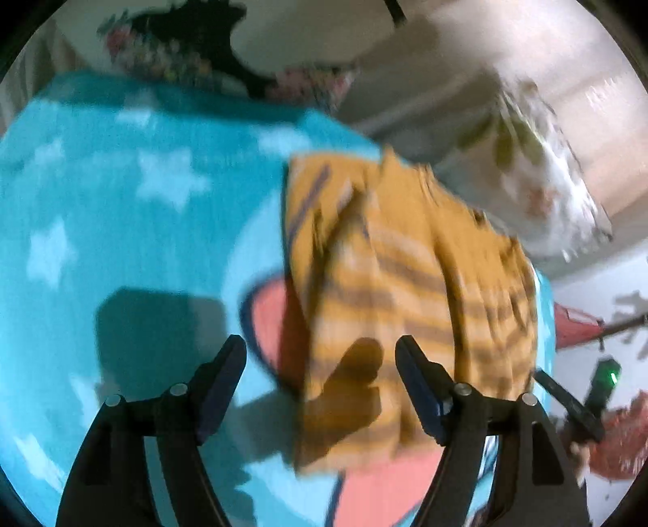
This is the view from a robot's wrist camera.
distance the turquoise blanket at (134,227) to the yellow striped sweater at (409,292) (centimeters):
19.9
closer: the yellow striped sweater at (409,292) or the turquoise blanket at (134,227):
turquoise blanket
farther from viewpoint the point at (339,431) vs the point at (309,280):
point at (309,280)
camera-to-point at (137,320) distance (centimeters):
11.8
